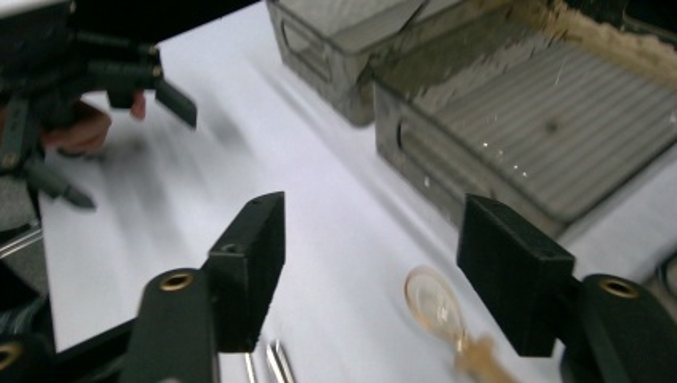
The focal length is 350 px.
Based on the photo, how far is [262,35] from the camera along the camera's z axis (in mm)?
430

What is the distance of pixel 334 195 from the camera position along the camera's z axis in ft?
0.892

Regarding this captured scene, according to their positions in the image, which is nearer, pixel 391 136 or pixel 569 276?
pixel 569 276

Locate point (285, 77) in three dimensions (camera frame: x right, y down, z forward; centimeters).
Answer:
(-5.6, -12.5, 37.3)

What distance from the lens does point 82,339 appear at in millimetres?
230

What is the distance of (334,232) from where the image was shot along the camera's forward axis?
25.3 cm

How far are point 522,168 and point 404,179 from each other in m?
0.091

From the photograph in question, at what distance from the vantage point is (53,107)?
239 mm

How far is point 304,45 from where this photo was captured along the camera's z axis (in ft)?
1.029

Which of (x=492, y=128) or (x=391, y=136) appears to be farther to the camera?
(x=492, y=128)

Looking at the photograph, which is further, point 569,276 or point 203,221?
point 203,221

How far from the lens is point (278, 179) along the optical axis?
290 mm

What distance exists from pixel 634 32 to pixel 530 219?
10.71 inches

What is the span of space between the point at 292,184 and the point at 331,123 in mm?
74

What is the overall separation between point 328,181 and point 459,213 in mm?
105

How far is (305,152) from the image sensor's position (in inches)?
11.96

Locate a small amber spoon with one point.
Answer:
(439, 307)

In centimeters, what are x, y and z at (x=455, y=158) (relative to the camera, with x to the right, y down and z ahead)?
(6.8, -2.0, 19.8)
